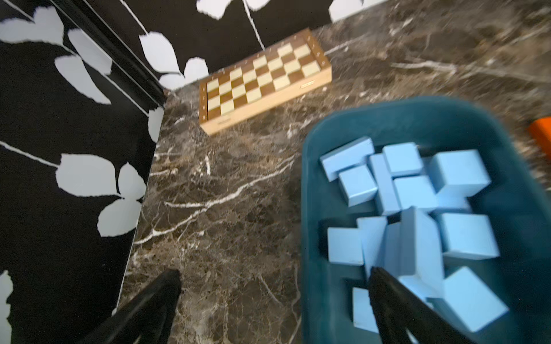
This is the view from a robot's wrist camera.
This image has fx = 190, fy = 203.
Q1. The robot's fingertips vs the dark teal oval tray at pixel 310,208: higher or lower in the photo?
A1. lower

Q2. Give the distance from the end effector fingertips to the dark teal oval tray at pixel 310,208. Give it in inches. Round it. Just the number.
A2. 4

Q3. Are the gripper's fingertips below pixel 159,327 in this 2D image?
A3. no

